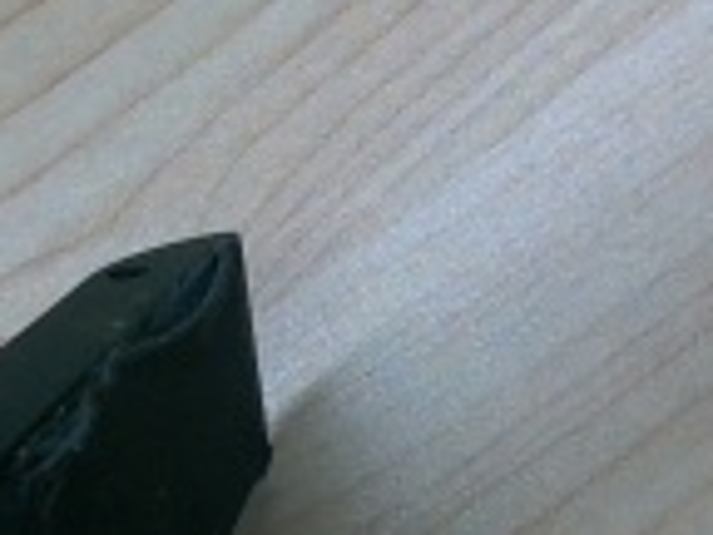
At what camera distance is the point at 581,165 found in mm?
113

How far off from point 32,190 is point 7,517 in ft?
0.216

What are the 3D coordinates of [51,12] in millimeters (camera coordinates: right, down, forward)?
(-33, -29, 136)

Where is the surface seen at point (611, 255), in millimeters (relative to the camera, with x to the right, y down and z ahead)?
(26, -1, 107)

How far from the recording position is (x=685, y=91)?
0.114 meters

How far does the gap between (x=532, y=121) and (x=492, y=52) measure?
0.41 inches

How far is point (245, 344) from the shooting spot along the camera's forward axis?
9.2cm

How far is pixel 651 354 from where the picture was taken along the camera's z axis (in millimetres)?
102

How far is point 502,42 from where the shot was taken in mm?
122

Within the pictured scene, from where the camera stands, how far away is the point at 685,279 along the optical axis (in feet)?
0.342

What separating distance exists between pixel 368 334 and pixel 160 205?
0.090 feet

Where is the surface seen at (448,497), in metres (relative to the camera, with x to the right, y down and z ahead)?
(0.009, 0.021, 0.100)

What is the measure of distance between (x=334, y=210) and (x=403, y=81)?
0.017m

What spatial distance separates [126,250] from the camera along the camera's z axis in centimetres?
11.9

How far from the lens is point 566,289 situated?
4.20 inches

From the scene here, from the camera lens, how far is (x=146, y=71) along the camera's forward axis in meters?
0.129

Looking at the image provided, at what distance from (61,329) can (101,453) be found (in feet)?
0.040
